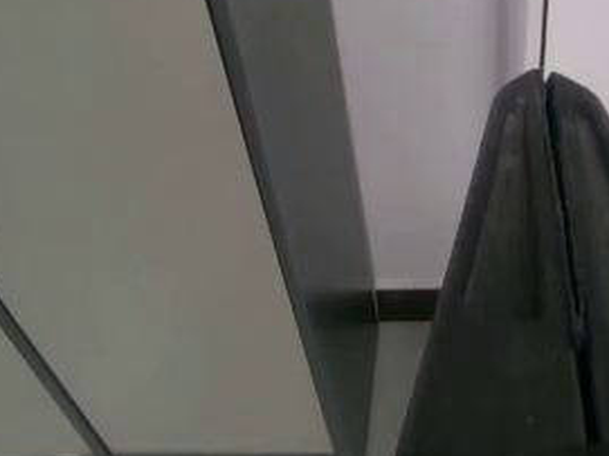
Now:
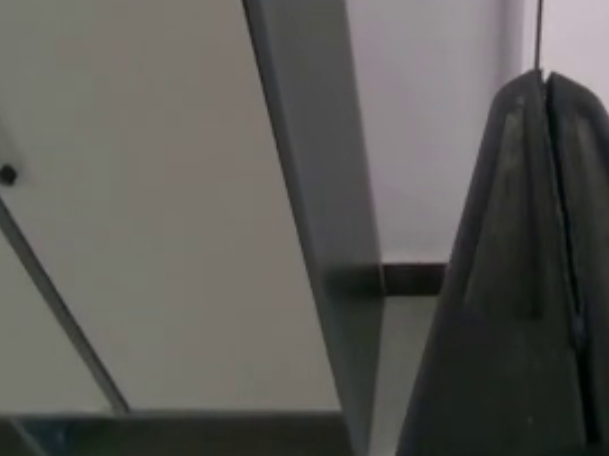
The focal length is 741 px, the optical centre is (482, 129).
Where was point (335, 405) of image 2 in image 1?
[326, 445]
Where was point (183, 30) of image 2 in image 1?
[153, 74]
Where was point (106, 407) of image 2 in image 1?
[86, 452]
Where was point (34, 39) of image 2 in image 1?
out of view
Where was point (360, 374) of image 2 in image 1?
[352, 408]
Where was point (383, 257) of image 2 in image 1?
[376, 282]
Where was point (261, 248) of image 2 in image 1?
[245, 295]
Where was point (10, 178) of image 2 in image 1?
out of view
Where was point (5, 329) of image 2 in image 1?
out of view
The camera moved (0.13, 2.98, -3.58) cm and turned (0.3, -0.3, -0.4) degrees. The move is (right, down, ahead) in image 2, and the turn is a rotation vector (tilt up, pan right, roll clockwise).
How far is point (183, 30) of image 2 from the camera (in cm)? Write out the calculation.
Same point in image 1: (153, 74)
Lens distortion: small
With the camera's turn undone = (153, 74) rotated by (-0.3, 0.3, 0.4) degrees = (158, 76)
Shift in y = 76 - 30 = 46 px
Pixels from centre = 76 - 129 = -53 px
Depth = (focal length * move down - pixels from centre * move ahead) / shift = (741 * 2.98 - (-53) * (-3.58)) / 46 = (2208.18 - 189.74) / 46 = 2018.44 / 46 = 43.9 cm
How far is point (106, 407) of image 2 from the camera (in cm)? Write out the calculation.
Same point in image 1: (86, 452)
Lens distortion: small
With the camera's turn undone = (86, 452) rotated by (-0.3, 0.3, 0.4) degrees = (88, 453)
Shift in y = 453 - 407 = 46 px
Pixels from centre = 453 - 129 = 324 px
Depth = (focal length * move down - pixels from centre * move ahead) / shift = (741 * 2.98 - 324 * (-3.58)) / 46 = (2208.18 - (-1159.92)) / 46 = 3368.1 / 46 = 73.2 cm
